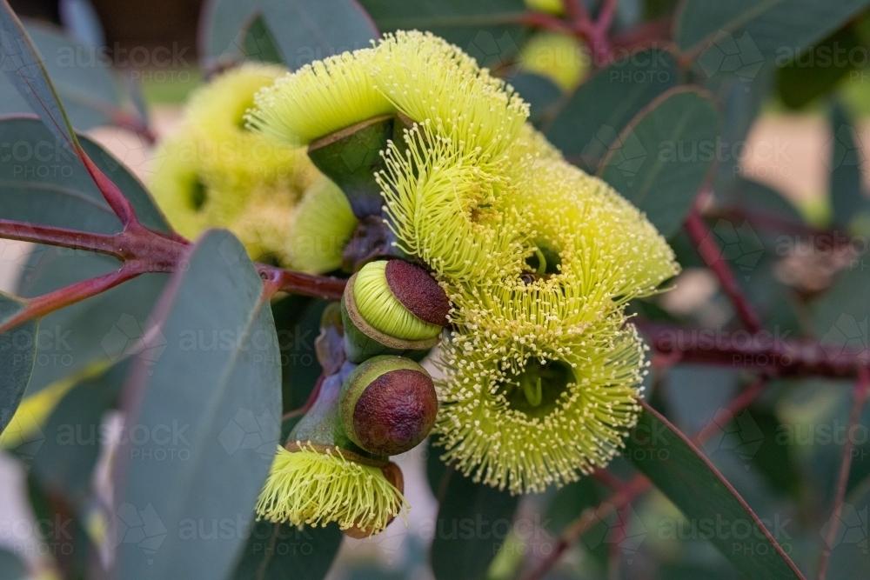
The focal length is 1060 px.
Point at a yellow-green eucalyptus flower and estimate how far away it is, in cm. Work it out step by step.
Position in the image: (538, 403)
Edge pixels: (436, 432), (643, 371)
Apparent span = sqrt((643 - 436)^2 + (432 - 371)^2) = 216 px
Real span ≈ 4.3 cm
Distance from the camera = focal length * real span / apparent span = 1060 * 4.3 / 216 = 21.1 cm
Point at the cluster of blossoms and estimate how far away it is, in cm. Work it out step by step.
Position in the image: (466, 278)
Edge pixels: (428, 35), (487, 483)
Apparent span = sqrt((487 - 428)^2 + (483 - 35)^2) = 452 px
Real span ≈ 8.8 cm
Distance from the camera = focal length * real span / apparent span = 1060 * 8.8 / 452 = 20.6 cm
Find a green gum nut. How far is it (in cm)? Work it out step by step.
Position in the image: (392, 311)
Edge pixels: (344, 324), (446, 296)
Apparent span = sqrt((446 - 344)^2 + (324 - 296)^2) = 106 px
Real span ≈ 2.0 cm
Distance from the camera = focal length * real span / apparent span = 1060 * 2.0 / 106 = 20.0 cm
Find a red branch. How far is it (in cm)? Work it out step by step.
Position in the image: (720, 270)
Edge pixels: (689, 212), (757, 331)
Apparent span = sqrt((757 - 689)^2 + (331 - 212)^2) = 137 px
Real span ≈ 3.8 cm
Distance from the camera = focal length * real span / apparent span = 1060 * 3.8 / 137 = 29.4 cm
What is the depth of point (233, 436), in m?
0.17
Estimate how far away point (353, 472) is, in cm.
19.8
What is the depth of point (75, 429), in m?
0.33
